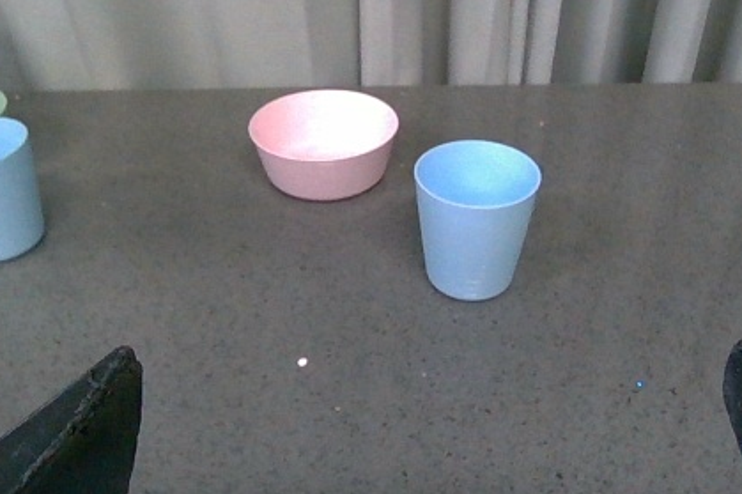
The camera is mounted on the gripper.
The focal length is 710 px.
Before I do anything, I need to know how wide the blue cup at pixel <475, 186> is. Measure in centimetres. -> 6.5 centimetres
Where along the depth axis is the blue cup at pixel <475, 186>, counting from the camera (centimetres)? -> 47.3 centimetres
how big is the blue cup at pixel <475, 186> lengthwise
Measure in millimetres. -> 104 millimetres
